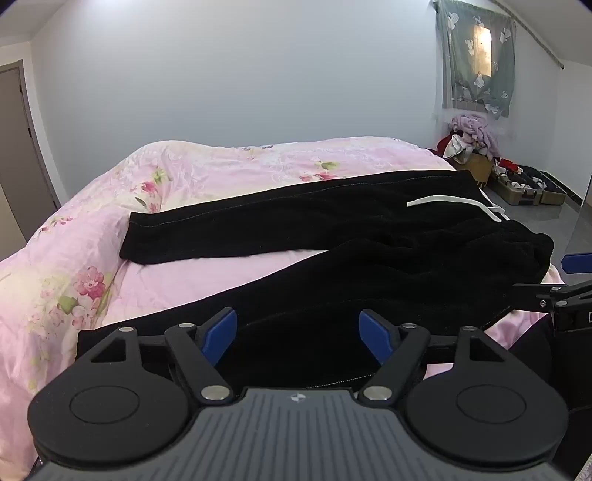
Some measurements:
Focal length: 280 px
Quick one: depth of the point at (434, 107)?
=> Roughly 1.89 m from the viewpoint.
What is the depth value of the point at (104, 289)?
=> Estimated at 0.48 m.
Checking: how far is the point at (339, 17) from my camera right now?
=> 1.43 m or so.
Let me know the depth of the point at (424, 41).
=> Maybe 1.52 m.
What's the distance to the point at (246, 90) from the camera position?
=> Looks like 1.75 m.
